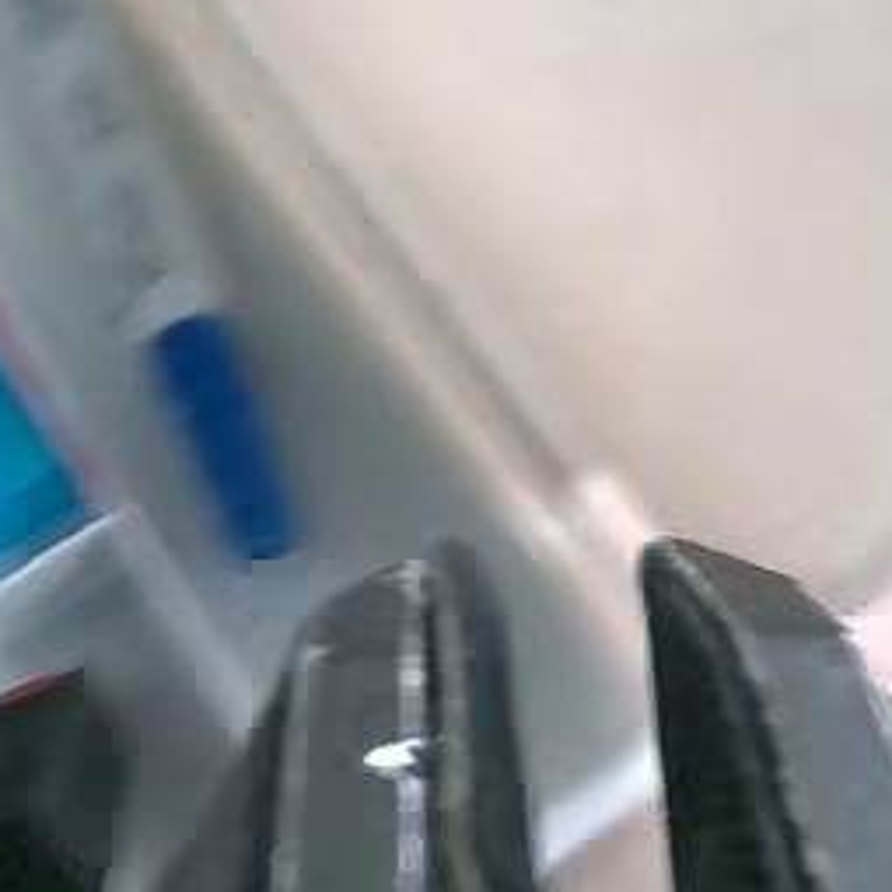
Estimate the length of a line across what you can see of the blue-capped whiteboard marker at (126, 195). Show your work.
True size ≈ 1.4 cm
Opposite edges: (83, 211), (172, 179)
Size in the image = sqrt((172 - 83)^2 + (211 - 179)^2) = 95 px
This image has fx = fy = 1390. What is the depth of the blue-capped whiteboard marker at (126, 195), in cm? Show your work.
Depth = focal length * true size / size in the image = 1390 * 1.4 / 95 = 20.5 cm
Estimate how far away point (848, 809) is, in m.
0.066
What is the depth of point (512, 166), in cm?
16.5
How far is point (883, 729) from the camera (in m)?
0.071
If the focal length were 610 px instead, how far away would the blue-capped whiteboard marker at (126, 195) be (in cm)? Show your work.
Depth = focal length * true size / size in the image = 610 * 1.4 / 95 = 9.0 cm
